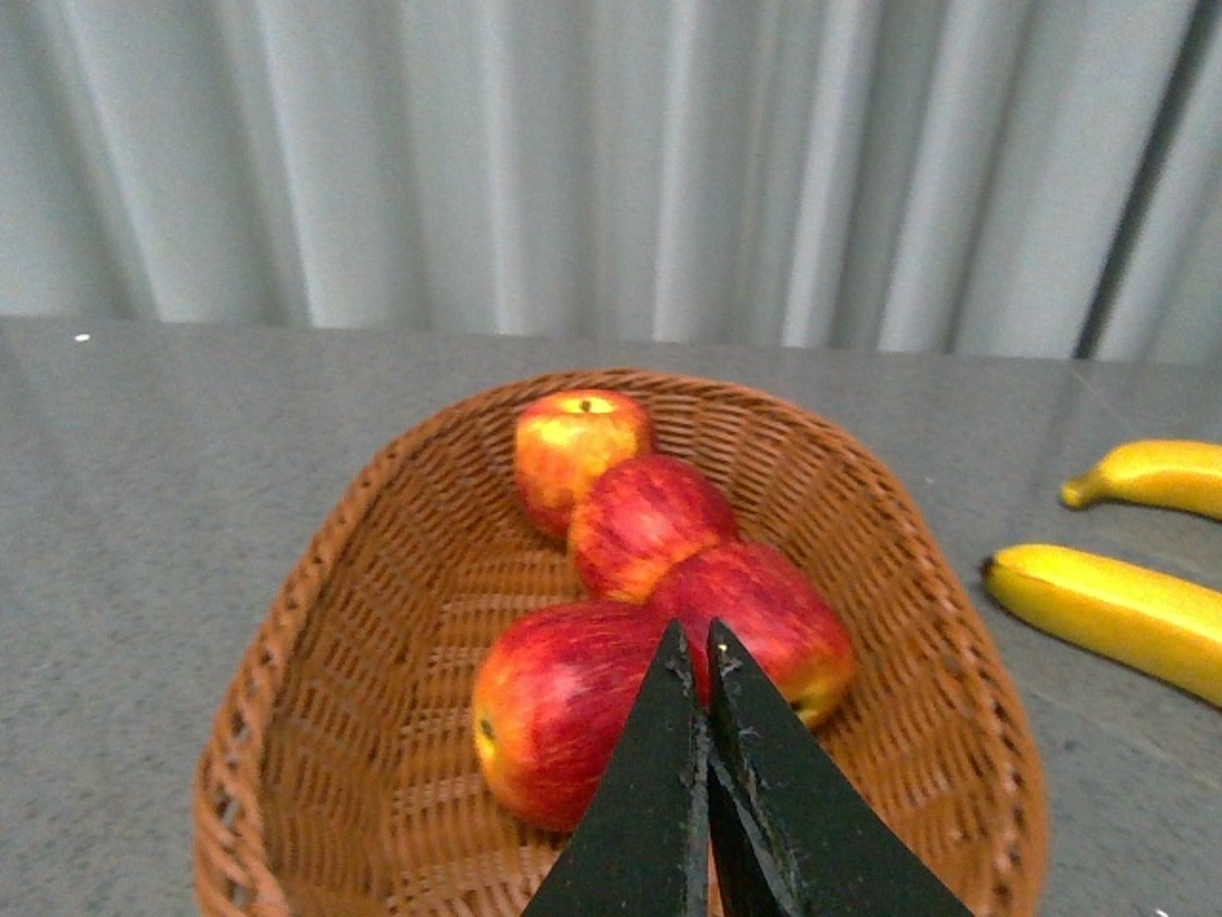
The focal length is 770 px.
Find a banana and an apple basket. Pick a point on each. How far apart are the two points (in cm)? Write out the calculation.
Banana: pixel (1148, 619), depth ≈ 30.9 cm
Apple basket: pixel (346, 803), depth ≈ 23.4 cm
Difference across the image ≈ 30.4 cm
Depth difference = 30.9 - 23.4 = 7.5 cm
Straight-line distance = √(difference across the image² + depth difference²) = √(30.4² + 7.5²) = 31.3 cm
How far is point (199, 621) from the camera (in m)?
0.342
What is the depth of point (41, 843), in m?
0.253
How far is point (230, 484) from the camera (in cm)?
44.0
